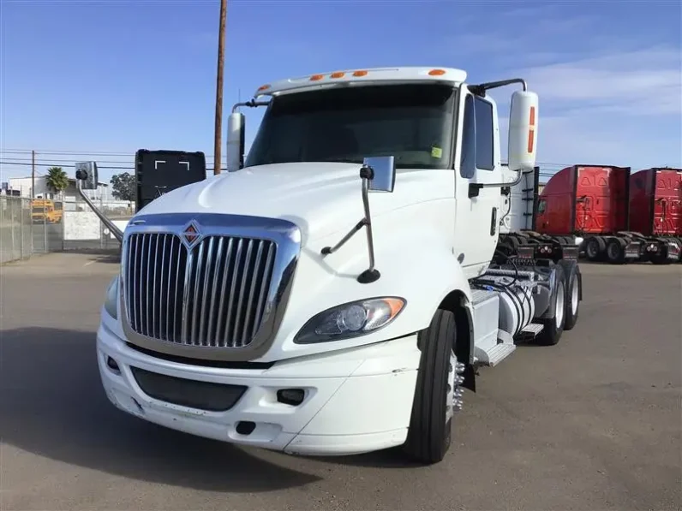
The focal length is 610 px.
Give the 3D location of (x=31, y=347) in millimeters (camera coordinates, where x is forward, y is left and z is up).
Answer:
(7188, 3674, -1087)

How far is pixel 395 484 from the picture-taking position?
12.3 feet

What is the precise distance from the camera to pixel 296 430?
10.5 ft

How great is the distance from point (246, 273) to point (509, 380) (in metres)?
3.85

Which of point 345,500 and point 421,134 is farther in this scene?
point 421,134

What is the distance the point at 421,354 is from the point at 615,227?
862 inches

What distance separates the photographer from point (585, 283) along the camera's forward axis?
51.3 ft

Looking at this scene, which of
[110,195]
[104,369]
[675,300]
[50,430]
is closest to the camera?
[104,369]

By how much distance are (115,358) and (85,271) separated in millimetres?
14716

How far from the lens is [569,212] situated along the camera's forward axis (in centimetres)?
2205

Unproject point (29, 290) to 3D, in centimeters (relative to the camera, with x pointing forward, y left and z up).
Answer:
(1263, 649, -73)

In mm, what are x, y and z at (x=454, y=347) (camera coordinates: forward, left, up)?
(4266, -799, -651)

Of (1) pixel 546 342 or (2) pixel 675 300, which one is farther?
(2) pixel 675 300

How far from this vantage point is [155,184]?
1709cm

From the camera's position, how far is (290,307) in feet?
10.6

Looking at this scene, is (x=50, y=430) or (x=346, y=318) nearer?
(x=346, y=318)

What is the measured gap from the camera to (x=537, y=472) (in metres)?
3.96

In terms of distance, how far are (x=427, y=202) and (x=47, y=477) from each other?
305 centimetres

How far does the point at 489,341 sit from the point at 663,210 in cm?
2045

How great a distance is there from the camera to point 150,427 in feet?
15.1

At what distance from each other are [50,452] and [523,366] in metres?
4.82

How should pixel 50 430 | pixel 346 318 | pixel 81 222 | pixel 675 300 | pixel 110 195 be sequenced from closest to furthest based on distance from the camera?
pixel 346 318 → pixel 50 430 → pixel 675 300 → pixel 81 222 → pixel 110 195

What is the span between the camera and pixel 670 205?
22.7 m
